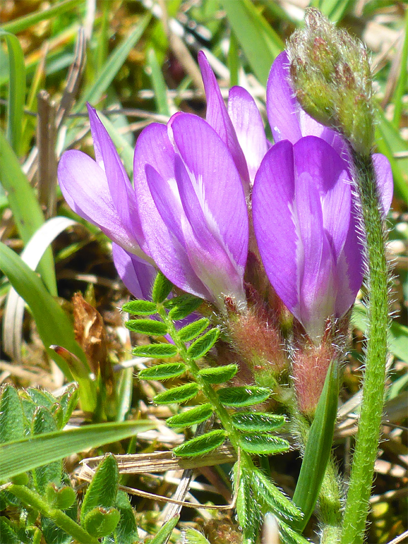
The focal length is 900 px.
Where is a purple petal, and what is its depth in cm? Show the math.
Pixel: (277, 222)
Edge pixels: (272, 147), (298, 318)
Span in pixels = sqrt((298 - 272)^2 + (318 - 147)^2) = 173 px
Actual span ≈ 1.1 cm
Distance = focal length * actual span / span in pixels = 900 * 1.1 / 173 = 5.7 cm
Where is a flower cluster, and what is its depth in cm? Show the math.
Pixel: (235, 209)
Edge pixels: (63, 155), (360, 250)
Span in pixels = sqrt((360 - 63)^2 + (250 - 155)^2) = 312 px
Actual span ≈ 2.1 cm
Distance = focal length * actual span / span in pixels = 900 * 2.1 / 312 = 6.1 cm
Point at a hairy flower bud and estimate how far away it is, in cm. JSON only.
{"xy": [333, 79], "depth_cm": 5.6}
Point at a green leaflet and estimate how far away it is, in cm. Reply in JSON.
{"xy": [102, 487], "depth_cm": 5.8}
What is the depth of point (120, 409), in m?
0.078
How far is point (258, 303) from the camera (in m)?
0.064
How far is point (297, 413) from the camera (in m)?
0.062
